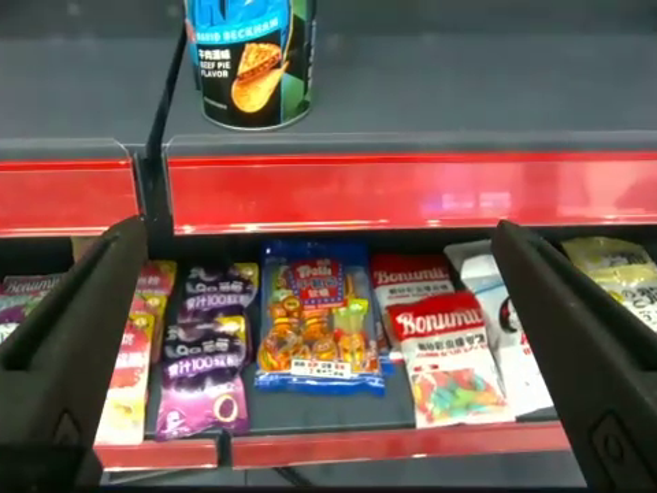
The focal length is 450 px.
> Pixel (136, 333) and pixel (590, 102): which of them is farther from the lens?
pixel (136, 333)
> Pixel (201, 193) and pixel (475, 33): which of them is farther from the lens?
pixel (475, 33)
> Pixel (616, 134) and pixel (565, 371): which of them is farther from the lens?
pixel (616, 134)
